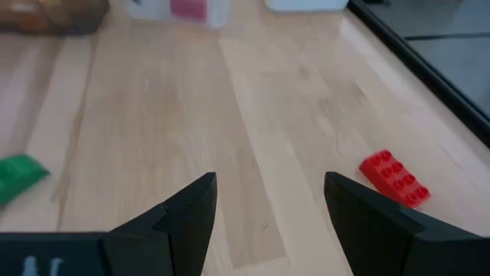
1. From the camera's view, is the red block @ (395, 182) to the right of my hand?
yes
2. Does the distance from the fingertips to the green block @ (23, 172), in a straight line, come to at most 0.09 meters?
no
